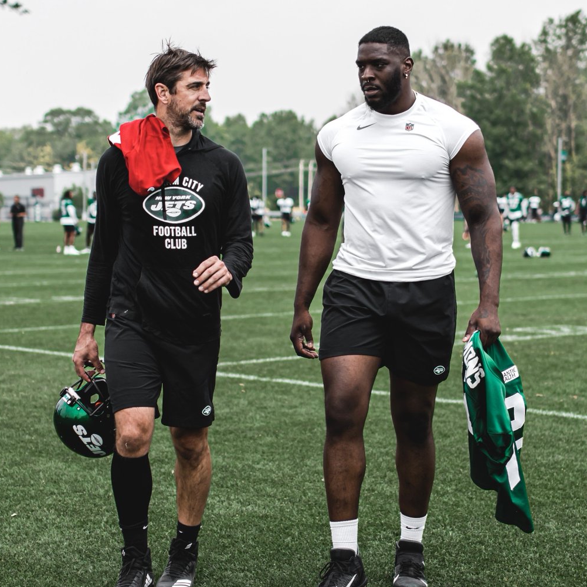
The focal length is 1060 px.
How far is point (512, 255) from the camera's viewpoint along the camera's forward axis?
29.7 m

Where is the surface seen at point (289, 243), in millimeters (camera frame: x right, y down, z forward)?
(-144, -1746, 37081)

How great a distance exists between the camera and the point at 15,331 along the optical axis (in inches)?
507

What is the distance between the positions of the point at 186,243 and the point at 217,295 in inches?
9.8

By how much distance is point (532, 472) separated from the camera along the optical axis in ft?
20.2

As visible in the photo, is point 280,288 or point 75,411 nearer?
point 75,411

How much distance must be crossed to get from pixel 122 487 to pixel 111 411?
0.32 m

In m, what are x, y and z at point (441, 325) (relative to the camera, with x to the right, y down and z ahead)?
(0.61, 0.13, 4.38)

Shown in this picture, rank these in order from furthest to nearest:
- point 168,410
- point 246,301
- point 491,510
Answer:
point 246,301 > point 491,510 > point 168,410

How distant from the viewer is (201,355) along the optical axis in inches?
169

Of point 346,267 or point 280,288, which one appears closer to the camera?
point 346,267

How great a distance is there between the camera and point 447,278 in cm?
443

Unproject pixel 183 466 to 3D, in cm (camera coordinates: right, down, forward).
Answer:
(-46, 73, 448)

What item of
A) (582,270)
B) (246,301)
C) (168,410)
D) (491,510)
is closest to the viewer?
(168,410)

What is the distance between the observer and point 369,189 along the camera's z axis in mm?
4362

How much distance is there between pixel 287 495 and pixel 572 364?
5.34 m

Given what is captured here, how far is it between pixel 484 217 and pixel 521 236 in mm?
40090

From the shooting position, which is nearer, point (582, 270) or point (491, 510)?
point (491, 510)

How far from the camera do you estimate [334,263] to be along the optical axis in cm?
453

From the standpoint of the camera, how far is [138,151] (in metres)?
4.19

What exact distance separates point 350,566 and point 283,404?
4.03 meters

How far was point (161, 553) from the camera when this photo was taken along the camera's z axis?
4.74 meters

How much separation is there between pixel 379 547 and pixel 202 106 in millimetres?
2122
